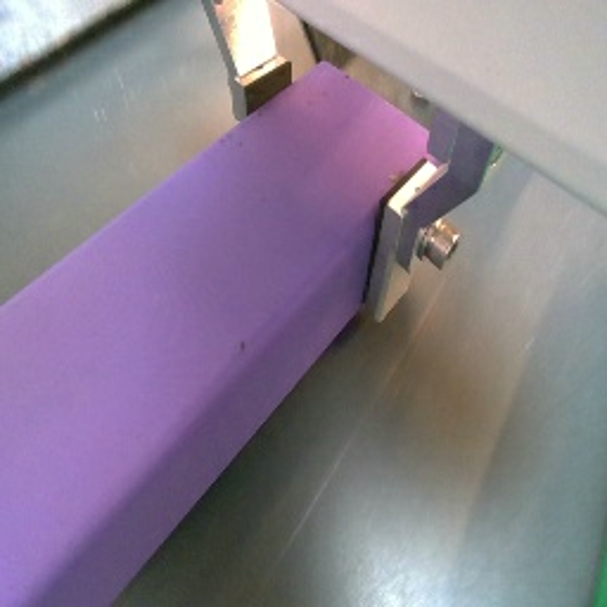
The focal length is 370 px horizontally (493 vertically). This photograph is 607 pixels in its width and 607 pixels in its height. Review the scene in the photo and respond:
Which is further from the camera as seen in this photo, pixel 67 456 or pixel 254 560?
pixel 254 560

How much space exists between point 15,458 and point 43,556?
0.020 m

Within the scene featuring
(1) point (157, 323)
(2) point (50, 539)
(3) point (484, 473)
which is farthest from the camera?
(3) point (484, 473)

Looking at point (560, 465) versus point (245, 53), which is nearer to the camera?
point (560, 465)

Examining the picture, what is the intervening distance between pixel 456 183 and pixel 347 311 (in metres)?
0.053

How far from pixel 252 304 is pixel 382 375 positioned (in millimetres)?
60

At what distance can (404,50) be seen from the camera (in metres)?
0.065

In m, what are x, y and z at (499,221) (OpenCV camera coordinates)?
(0.095, -0.030, 0.173)

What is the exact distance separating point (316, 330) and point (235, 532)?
0.182 feet

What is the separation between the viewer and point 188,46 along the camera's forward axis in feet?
0.800

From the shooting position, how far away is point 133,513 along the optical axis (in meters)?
0.091

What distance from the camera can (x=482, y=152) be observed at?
0.314 feet

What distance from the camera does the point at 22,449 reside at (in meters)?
0.088

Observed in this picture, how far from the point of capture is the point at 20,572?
7.7cm

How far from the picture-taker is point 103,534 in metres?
0.085

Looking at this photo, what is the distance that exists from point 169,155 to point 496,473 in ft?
0.606

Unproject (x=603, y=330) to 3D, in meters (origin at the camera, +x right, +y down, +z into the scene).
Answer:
(0.123, 0.007, 0.148)

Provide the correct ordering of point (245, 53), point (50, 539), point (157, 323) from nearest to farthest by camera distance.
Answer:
point (50, 539) → point (157, 323) → point (245, 53)

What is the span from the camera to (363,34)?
70 mm

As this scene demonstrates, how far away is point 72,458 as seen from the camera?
0.088 m

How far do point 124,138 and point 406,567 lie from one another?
20.4cm

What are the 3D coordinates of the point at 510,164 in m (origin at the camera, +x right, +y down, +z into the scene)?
(0.110, -0.055, 0.190)

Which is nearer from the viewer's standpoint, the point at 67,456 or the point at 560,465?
the point at 67,456
